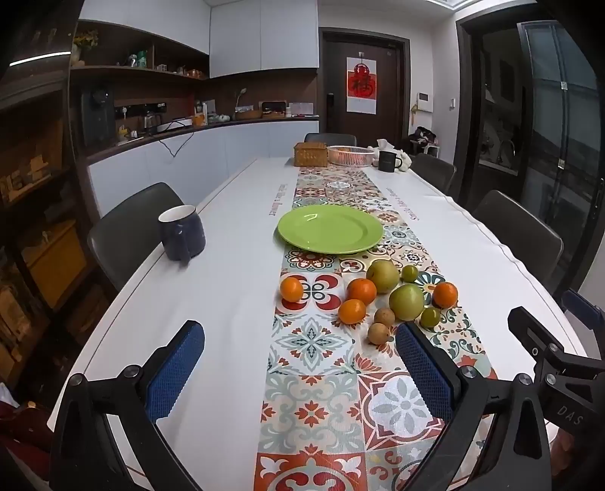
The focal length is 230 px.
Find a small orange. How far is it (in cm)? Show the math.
Location: (360, 289)
Endpoints: (348, 285), (376, 295)
Apparent size = √((376 − 348)² + (295 − 285)²) = 30 px
True size ≈ 4.1 cm
Distance = focal length × true size / apparent size = 230 × 4.1 / 30 = 31.4 cm
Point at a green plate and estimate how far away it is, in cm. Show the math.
Location: (326, 229)
Endpoints: (278, 229), (382, 229)
Apparent size = 382 − 278 = 104 px
True size ≈ 21.8 cm
Distance = focal length × true size / apparent size = 230 × 21.8 / 104 = 48.2 cm
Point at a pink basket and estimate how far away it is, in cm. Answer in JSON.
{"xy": [341, 156], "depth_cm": 106.6}
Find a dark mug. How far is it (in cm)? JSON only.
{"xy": [181, 230], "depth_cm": 36.6}
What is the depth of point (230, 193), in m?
0.74
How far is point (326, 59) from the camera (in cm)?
181.0
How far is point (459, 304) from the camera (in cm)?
30.4
